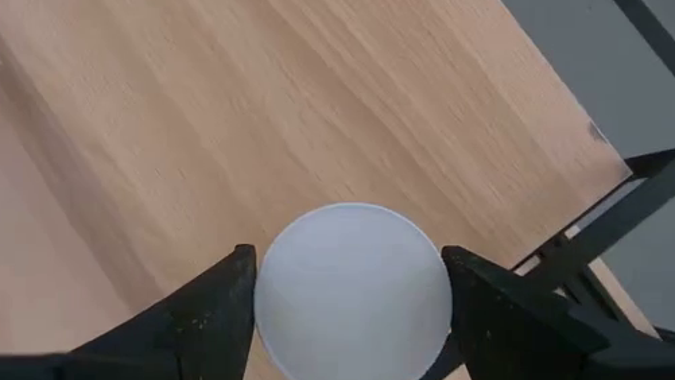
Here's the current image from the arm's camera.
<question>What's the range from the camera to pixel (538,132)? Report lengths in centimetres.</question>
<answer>20.3 centimetres</answer>
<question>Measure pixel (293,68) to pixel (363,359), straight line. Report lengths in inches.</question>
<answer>5.4 inches</answer>
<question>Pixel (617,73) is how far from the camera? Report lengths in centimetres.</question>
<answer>116.0 centimetres</answer>
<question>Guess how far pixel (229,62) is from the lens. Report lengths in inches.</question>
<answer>7.6 inches</answer>
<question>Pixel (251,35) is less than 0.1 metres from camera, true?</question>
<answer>Nope</answer>
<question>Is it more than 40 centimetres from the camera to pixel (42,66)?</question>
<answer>Nope</answer>
